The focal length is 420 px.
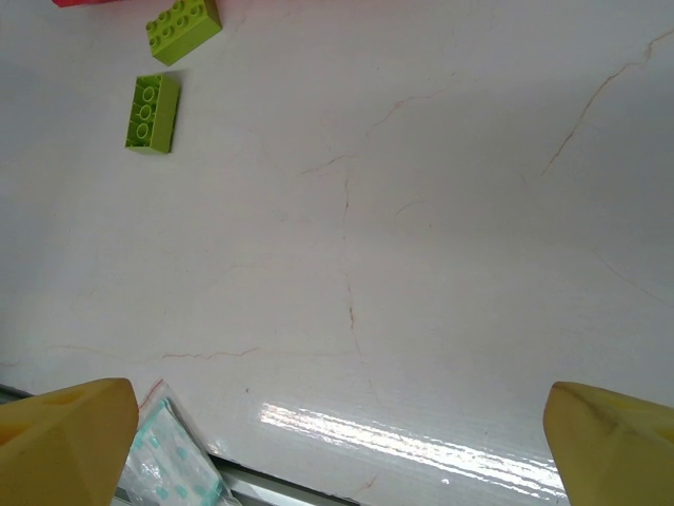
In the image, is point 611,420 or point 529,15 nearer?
point 611,420

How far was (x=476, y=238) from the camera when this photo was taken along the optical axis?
250 mm

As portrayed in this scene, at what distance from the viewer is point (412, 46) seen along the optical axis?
0.278 m

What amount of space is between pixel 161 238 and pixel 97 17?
0.844 feet

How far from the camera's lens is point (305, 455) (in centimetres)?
28.3

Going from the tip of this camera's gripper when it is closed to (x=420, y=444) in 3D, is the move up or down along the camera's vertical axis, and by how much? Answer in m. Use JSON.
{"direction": "down", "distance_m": 0.083}

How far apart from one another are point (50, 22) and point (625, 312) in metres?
0.600

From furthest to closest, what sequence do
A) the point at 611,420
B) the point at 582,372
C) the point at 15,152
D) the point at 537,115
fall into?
the point at 15,152 > the point at 537,115 > the point at 582,372 > the point at 611,420

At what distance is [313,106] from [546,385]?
0.780 ft

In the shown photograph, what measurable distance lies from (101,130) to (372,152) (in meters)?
0.285

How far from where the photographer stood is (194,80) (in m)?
0.358

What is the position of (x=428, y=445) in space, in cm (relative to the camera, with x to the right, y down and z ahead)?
(5.7, 11.7, 25.0)

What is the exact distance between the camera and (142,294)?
0.359 meters

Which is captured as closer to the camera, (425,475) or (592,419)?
(592,419)

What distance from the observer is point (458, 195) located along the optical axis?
25.7cm

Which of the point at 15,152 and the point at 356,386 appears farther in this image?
the point at 15,152

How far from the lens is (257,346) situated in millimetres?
306

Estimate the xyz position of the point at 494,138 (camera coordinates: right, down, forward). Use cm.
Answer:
(9.7, -7.0, 25.1)

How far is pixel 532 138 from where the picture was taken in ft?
0.794

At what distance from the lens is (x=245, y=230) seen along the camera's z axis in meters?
0.320

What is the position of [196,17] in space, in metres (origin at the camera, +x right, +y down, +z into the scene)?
(-0.113, -0.192, 0.333)

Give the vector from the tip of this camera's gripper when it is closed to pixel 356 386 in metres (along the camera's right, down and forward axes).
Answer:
(0.013, 0.054, 0.178)

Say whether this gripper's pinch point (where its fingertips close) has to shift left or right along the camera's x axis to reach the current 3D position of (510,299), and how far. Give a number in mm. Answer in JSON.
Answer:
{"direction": "right", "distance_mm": 100}

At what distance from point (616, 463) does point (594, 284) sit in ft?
0.582

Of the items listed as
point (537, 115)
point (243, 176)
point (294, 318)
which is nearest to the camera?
point (537, 115)

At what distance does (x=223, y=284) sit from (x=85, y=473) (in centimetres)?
25.1

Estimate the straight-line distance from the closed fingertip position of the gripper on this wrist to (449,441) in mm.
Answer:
183
